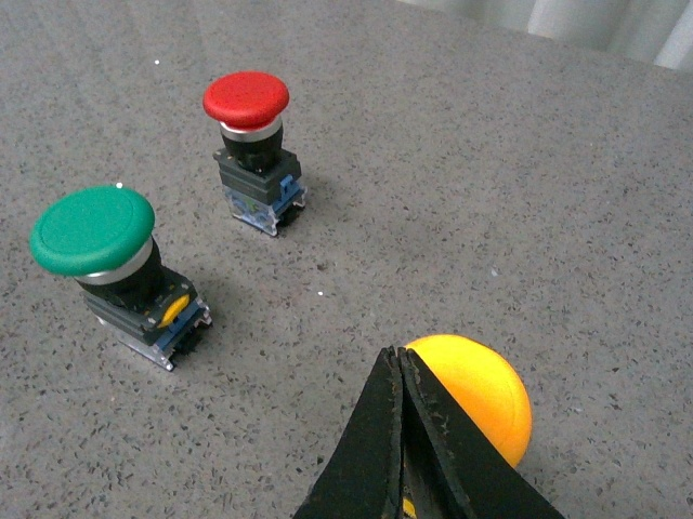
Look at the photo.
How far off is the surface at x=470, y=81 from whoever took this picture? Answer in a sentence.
Along the camera's viewing axis, the surface at x=470, y=81 is 35.0 cm out.
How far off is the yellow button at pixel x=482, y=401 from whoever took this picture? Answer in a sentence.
Along the camera's viewing axis, the yellow button at pixel x=482, y=401 is 10.6 cm out.
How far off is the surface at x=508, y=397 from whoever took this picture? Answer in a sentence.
Along the camera's viewing axis, the surface at x=508, y=397 is 10.7 cm out.
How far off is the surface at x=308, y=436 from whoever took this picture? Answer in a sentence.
Along the camera's viewing axis, the surface at x=308, y=436 is 17.5 cm out.
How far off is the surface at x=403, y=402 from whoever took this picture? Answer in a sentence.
Along the camera's viewing axis, the surface at x=403, y=402 is 8.1 cm out.
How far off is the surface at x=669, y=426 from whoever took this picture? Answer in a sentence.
Along the camera's viewing axis, the surface at x=669, y=426 is 17.9 cm out.
